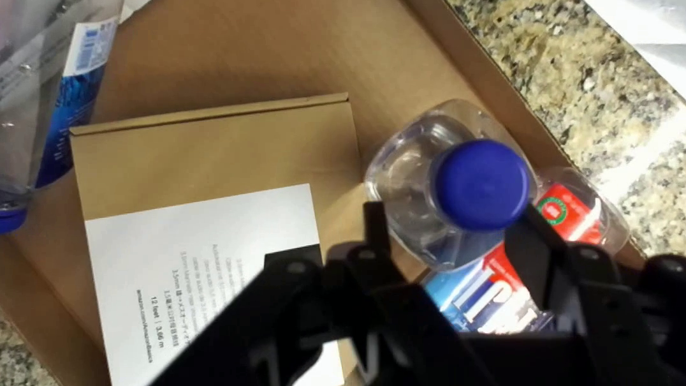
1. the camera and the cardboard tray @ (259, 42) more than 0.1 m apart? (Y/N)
Y
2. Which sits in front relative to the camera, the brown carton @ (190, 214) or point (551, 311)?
Point (551, 311) is closest.
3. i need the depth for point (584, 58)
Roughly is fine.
About 32 cm from the camera.
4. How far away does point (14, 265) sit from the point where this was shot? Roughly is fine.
Its depth is about 32 cm.
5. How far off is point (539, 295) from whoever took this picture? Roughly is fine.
About 14 cm from the camera.
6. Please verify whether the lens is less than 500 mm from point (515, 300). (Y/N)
Y
